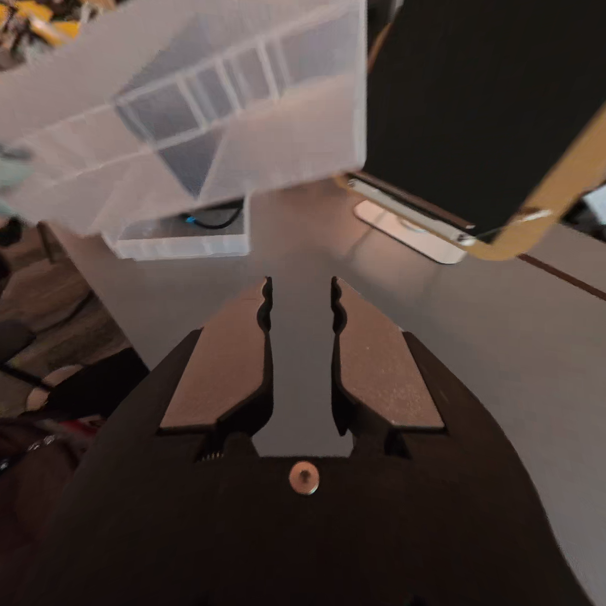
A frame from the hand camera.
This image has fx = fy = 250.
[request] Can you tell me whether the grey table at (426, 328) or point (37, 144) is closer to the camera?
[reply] point (37, 144)
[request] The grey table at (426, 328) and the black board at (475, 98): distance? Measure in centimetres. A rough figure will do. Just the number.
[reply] 31
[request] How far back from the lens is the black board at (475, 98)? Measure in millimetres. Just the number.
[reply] 328
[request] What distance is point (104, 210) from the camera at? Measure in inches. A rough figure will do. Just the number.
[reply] 8
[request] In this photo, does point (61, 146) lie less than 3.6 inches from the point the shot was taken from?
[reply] Nope
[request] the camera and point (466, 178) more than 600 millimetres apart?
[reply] Nope
